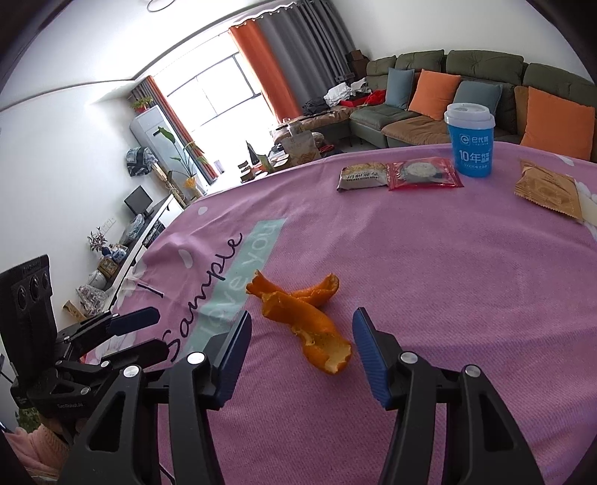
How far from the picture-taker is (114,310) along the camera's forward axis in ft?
0.98

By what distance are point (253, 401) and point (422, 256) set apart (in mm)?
155

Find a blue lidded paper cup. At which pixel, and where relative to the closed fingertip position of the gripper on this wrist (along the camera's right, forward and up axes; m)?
(471, 142), offset (0.168, 0.029, 0.152)

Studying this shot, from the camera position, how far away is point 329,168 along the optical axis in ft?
0.97

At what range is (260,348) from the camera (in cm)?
15.4

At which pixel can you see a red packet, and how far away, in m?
(423, 174), 0.210 m

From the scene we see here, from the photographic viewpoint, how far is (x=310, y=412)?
110 mm

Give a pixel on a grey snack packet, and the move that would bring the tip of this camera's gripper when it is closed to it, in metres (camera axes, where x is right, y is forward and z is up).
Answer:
(361, 177), offset (0.067, 0.109, 0.126)

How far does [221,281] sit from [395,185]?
8.13 inches

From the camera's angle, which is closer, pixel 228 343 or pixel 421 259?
pixel 228 343

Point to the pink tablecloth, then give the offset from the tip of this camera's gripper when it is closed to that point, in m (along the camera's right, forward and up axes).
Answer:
[447,280], offset (0.097, 0.001, 0.022)

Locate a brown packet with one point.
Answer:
[546,192]

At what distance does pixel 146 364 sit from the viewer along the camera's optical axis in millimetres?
114

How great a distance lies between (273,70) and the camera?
249.7 cm

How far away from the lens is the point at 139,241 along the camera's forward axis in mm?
1799

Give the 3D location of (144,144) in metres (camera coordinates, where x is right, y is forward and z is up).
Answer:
(-2.273, 2.474, 1.661)

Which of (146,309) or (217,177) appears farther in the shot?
(217,177)

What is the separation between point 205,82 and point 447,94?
3475mm

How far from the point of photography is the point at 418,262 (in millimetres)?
150

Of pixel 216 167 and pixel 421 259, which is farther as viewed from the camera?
pixel 216 167

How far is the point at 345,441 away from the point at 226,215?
0.32 meters

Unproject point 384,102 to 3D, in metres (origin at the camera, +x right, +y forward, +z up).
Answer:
(0.807, 1.714, 1.500)
